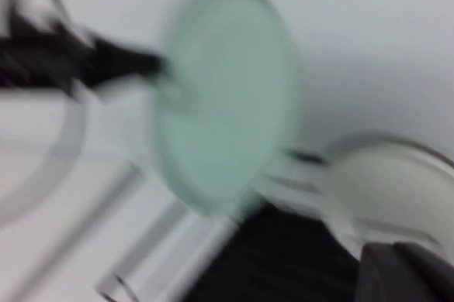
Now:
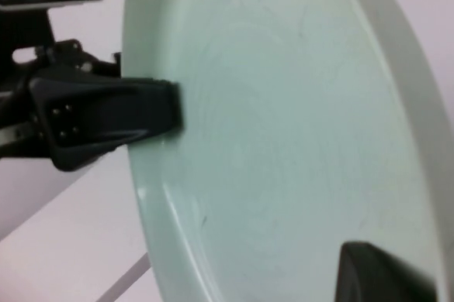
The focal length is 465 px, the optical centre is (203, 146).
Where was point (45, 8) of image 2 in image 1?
moved
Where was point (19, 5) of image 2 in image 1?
moved
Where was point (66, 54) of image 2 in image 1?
moved
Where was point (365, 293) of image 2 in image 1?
on the gripper
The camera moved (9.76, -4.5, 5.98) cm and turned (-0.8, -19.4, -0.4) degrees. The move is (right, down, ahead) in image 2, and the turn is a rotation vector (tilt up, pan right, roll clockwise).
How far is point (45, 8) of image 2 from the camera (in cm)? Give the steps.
In image 1: it moved, so can't triangulate
Estimated depth ≈ 23.2 cm
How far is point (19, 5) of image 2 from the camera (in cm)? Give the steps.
In image 1: it moved, so can't triangulate
Estimated depth ≈ 21.9 cm
